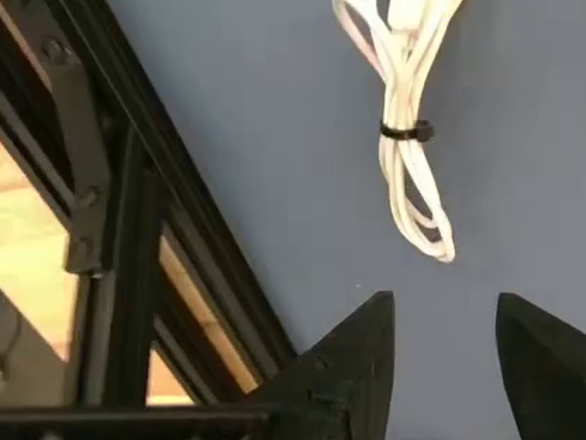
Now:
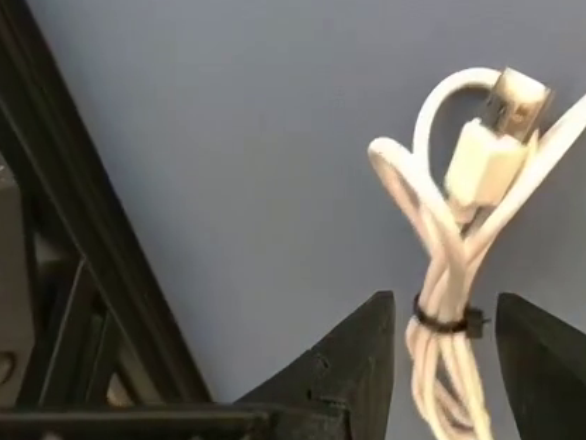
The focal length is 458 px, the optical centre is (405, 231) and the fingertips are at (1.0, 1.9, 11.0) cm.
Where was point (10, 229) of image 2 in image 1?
[81, 98]
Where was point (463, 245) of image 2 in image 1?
[407, 65]
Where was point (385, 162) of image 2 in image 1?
[344, 4]
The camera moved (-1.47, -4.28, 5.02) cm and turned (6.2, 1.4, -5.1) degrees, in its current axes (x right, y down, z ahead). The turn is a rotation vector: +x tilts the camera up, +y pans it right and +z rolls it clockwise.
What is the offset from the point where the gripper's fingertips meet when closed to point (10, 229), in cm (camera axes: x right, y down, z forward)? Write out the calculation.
In image 1: (81, 98)
Lens distortion: small
Without the rotation = (81, 98) rotated by (-6.2, -1.4, 5.1) degrees = (84, 120)
Parallax in y = 120 - 229 = -109 px
Pixels from centre = 120 - 231 = -111 px
Depth = (focal length * move down - pixels from centre * move ahead) / parallax = (458 * (-4.28) - (-111) * 5.02) / (-109) = (-1960.24 - (-557.22)) / (-109) = -1403.02 / (-109) = 12.9 cm
Right of the camera: about -11.3 cm
Down from the camera: about -0.1 cm
Offset = (right, down, depth) - fingertips = (-11.3, -0.1, 12.9) - (1.0, 1.9, 11.0) = (-12.3, -2.0, 1.9) cm
Would the fingertips close on that exact spot? no
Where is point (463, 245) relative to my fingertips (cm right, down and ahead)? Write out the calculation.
In image 1: (407, 65)
Lens distortion: small
Without the rotation = (407, 65) rotated by (-6.2, -1.4, 5.1) degrees = (408, 119)
Parallax in y = 119 - 245 = -126 px
Pixels from centre = 119 - 231 = -112 px
Depth = (focal length * move down - pixels from centre * move ahead) / parallax = (458 * (-4.28) - (-112) * 5.02) / (-126) = (-1960.24 - (-562.24)) / (-126) = -1398 / (-126) = 11.1 cm
Right of the camera = (x - centre x) * depth / focal length = (463 - 405) * 11.1 / 458 = 1.4 cm
Down from the camera = (y - centre y) * depth / focal length = (245 - 231) * 11.1 / 458 = 0.3 cm
Offset = (right, down, depth) - fingertips = (1.4, 0.3, 11.1) - (1.0, 1.9, 11.0) = (0.4, -1.6, 0.1) cm
Would the fingertips close on that exact spot? maybe
